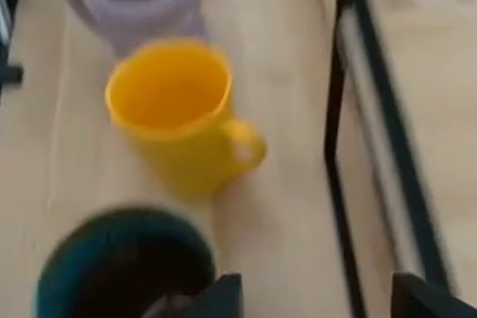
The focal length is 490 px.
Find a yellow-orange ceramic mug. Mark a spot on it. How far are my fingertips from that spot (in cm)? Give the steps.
Where the fingertips would meet: pixel (323, 290), depth: about 10.9 cm
Yellow-orange ceramic mug: pixel (200, 146), depth: about 33.6 cm
Forward = object depth - fingertip depth = 33.6 - 10.9 = 22.7 cm
Right of the fingertips: about -6.2 cm
Down from the fingertips: about -6.0 cm
Straight-line distance = sqrt(forward^2 + right^2 + down^2) = sqrt(22.7^2 + (-6.2)^2 + (-6.0)^2) = 24.3 cm
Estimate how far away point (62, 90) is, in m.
0.48
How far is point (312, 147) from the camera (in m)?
0.43
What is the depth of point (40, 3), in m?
0.55
